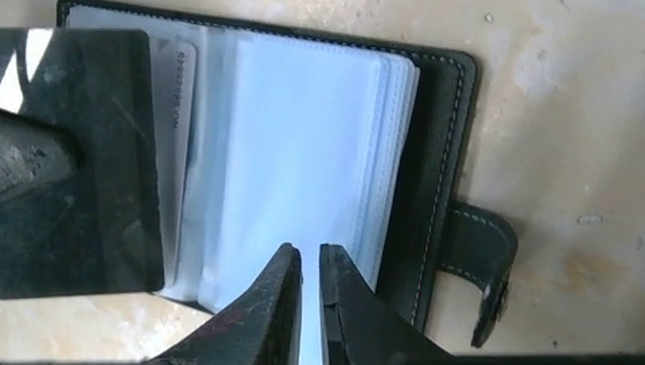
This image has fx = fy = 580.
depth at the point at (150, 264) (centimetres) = 18.8
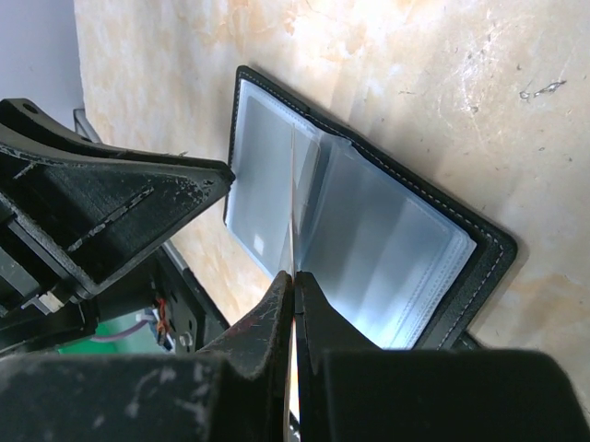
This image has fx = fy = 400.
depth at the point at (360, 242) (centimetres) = 15.8
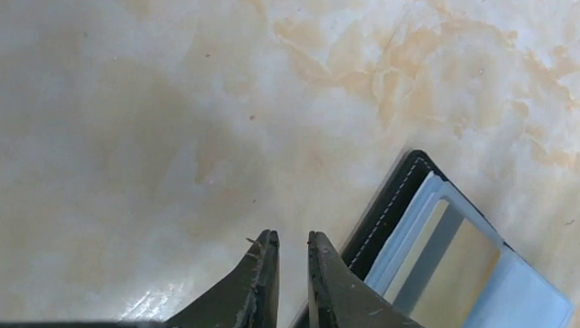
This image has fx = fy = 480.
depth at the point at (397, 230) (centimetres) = 18.8
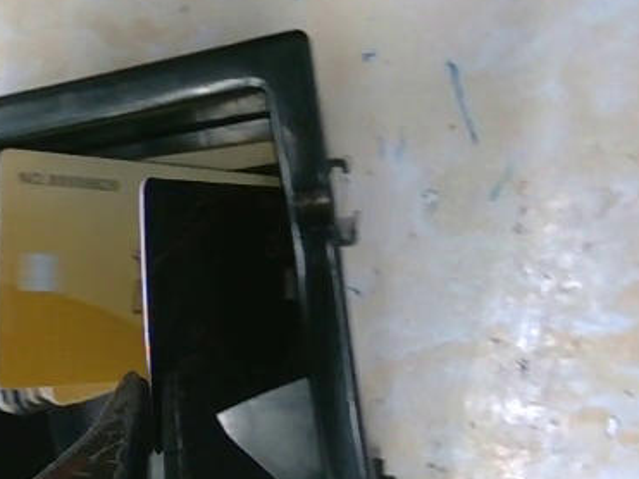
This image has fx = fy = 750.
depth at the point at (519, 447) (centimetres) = 23.6
